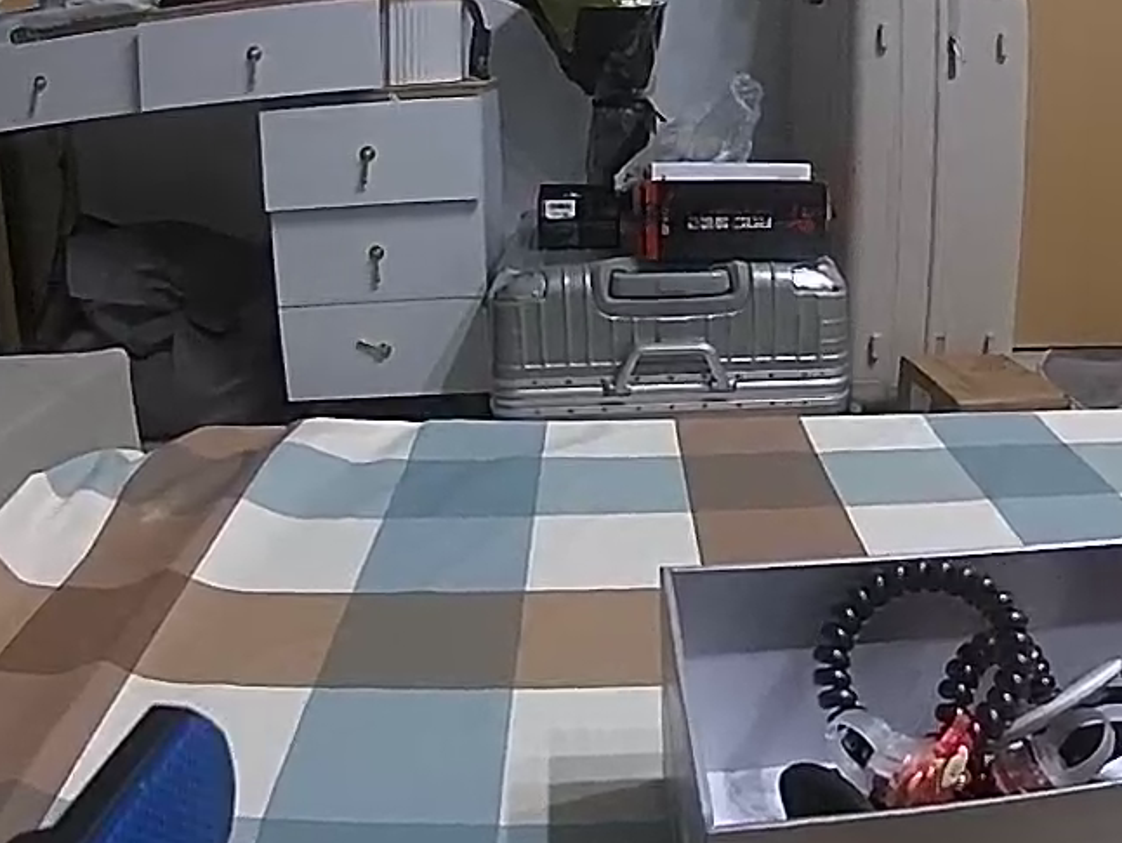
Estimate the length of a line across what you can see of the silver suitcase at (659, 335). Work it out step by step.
Real size ≈ 46.8 cm
Opposite edges: (491, 340), (849, 330)
Size in pixels = sqrt((849 - 491)^2 + (340 - 330)^2) = 358 px
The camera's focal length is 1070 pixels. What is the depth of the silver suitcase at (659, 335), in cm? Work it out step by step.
Distance from the camera = focal length * real size / size in pixels = 1070 * 46.8 / 358 = 139.9 cm
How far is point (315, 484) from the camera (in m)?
0.451
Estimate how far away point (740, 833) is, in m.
0.164
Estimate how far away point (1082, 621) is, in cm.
26.9
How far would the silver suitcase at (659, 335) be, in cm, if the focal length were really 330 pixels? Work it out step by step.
Distance from the camera = focal length * real size / size in pixels = 330 * 46.8 / 358 = 43.1 cm
